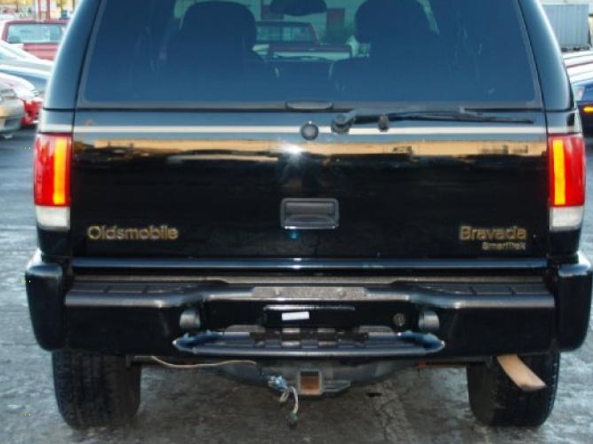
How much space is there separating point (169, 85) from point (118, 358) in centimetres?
110

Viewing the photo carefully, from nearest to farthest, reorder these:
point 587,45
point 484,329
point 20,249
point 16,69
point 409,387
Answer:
point 484,329 → point 409,387 → point 20,249 → point 16,69 → point 587,45

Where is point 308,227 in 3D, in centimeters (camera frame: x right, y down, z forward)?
(4, 2, 328)

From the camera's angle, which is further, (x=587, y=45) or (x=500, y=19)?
(x=587, y=45)

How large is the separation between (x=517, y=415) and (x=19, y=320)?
2.87 m

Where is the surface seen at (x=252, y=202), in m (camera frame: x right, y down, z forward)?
(-0.15, -0.06, 3.27)

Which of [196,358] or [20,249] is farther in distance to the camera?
[20,249]

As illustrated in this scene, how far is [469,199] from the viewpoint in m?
3.26

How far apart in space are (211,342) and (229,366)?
0.29 metres

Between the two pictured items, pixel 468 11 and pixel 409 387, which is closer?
pixel 468 11

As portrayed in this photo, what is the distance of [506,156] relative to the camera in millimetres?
3235

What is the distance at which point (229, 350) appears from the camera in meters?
3.20

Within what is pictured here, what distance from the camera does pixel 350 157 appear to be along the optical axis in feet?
10.6

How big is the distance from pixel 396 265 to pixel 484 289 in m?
0.30

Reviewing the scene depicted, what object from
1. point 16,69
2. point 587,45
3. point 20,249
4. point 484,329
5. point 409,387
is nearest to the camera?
point 484,329

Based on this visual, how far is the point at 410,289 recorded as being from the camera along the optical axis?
10.7 ft

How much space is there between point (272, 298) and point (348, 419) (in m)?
1.12

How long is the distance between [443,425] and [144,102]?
6.14 ft

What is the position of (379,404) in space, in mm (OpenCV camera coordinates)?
(364, 803, 4345)

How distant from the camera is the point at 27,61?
53.3ft

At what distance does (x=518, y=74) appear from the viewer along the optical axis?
3292 mm

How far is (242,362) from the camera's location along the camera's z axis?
3444 millimetres

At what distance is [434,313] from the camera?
322cm
